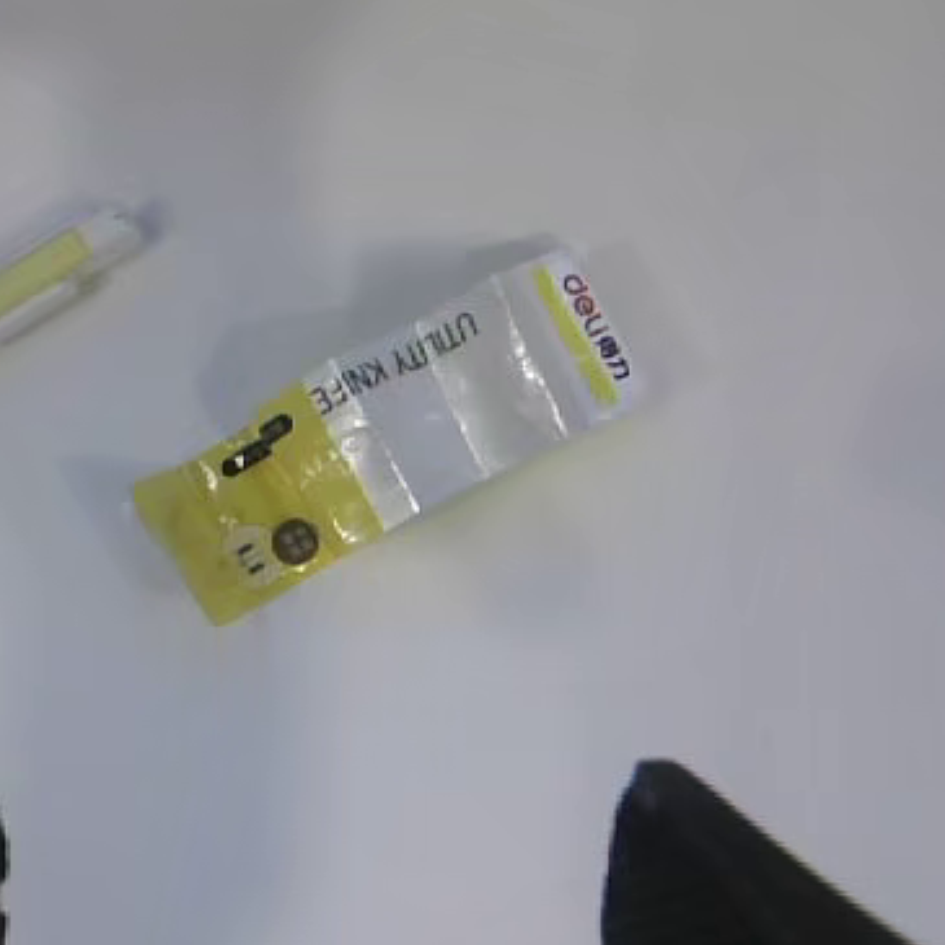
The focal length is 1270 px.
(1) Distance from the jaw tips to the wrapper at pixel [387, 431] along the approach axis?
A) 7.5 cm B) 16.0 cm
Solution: B)
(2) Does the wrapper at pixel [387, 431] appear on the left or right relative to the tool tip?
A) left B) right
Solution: B)
